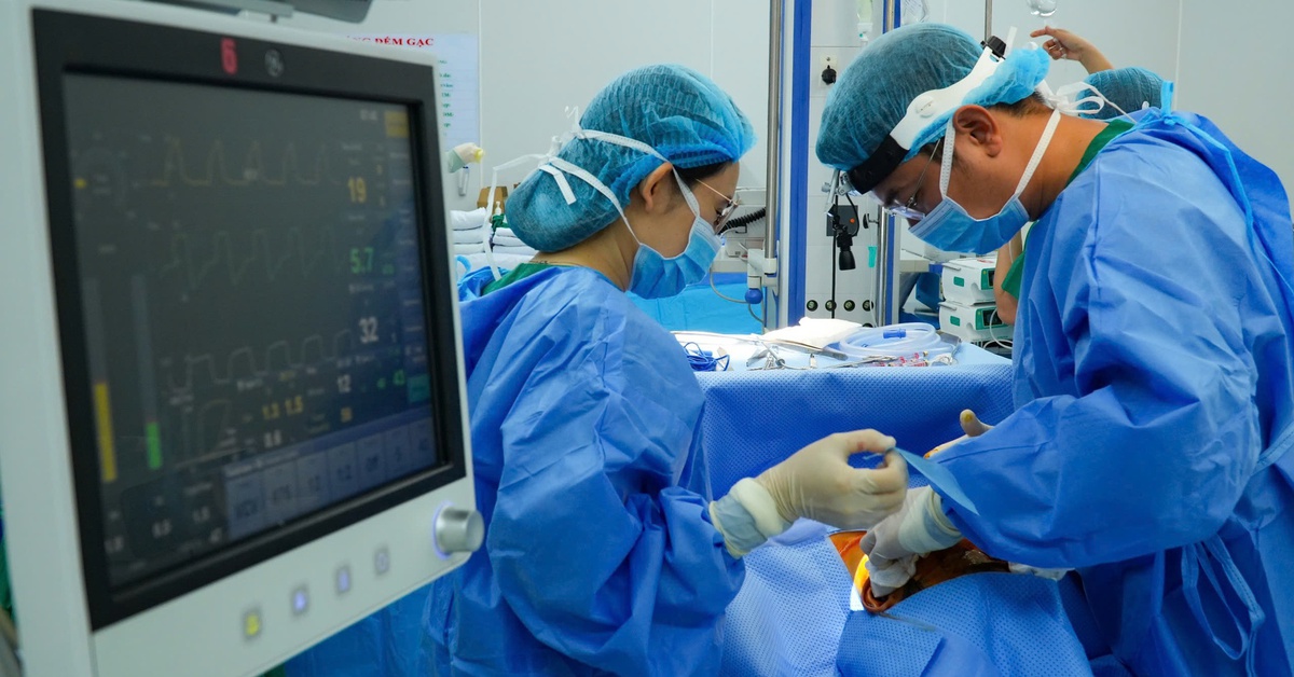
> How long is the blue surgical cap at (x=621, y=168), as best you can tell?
Looks like 0.3 metres.
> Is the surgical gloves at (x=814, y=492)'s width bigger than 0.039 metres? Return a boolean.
true
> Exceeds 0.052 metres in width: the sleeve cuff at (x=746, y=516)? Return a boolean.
true
